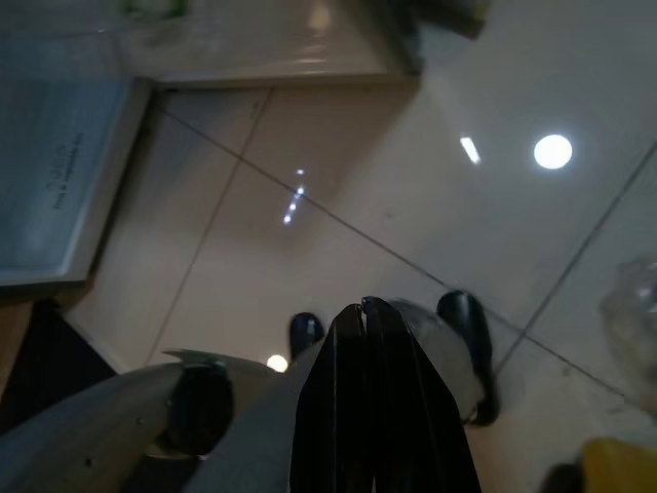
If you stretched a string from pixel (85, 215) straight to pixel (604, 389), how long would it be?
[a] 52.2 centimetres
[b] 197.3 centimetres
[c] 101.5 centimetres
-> c
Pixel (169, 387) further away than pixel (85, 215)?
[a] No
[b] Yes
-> a
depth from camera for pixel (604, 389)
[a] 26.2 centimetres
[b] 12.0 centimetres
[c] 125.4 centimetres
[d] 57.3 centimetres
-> d
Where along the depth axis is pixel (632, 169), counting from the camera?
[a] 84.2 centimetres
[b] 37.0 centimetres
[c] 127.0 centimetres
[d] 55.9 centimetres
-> d
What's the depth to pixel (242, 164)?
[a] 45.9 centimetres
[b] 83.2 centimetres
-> b
